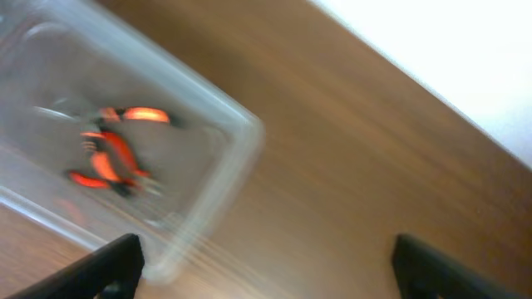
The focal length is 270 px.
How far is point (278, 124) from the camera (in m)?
0.39
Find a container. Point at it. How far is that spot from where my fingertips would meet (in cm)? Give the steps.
Where the fingertips would meet: at (262, 247), depth ≈ 9.5 cm
Container: at (81, 66), depth ≈ 33.4 cm
Ahead = object depth - fingertip depth = 33.4 - 9.5 = 23.9 cm
Right of the fingertips ≈ -22.7 cm
Down from the fingertips ≈ -13.8 cm
Total distance = √(ahead² + right² + down²) = √(23.9² + (-22.7)² + (-13.8)²) = 35.7 cm
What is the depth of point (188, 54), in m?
0.37
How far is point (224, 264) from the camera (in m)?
0.36
